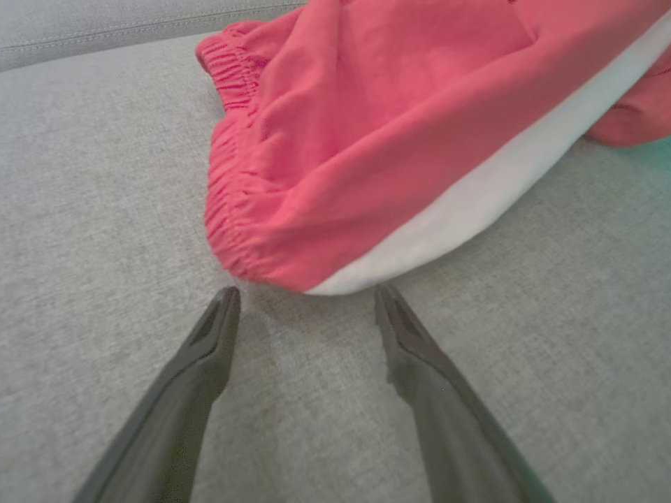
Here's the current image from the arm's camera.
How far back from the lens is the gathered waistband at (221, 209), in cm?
10
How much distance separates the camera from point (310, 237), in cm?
10
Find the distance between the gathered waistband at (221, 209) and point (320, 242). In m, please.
0.03
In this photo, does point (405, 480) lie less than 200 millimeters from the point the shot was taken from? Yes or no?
yes
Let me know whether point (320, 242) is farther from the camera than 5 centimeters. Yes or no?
yes
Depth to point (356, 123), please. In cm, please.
12
